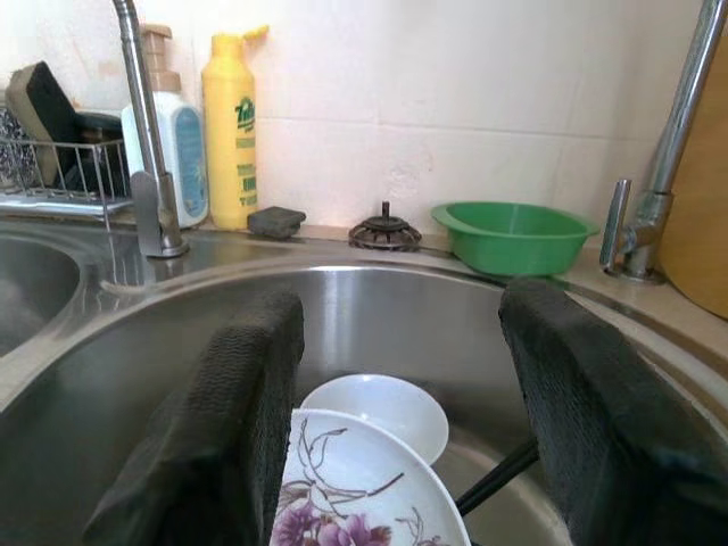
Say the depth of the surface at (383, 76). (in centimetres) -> 48.1 centimetres.
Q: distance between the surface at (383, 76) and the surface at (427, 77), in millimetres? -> 45 millimetres.
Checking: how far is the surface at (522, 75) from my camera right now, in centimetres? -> 47.0 centimetres.
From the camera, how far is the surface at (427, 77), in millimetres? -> 478 millimetres.
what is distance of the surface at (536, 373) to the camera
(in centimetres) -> 8.1 centimetres.
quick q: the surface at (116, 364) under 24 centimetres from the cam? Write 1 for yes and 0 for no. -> 0
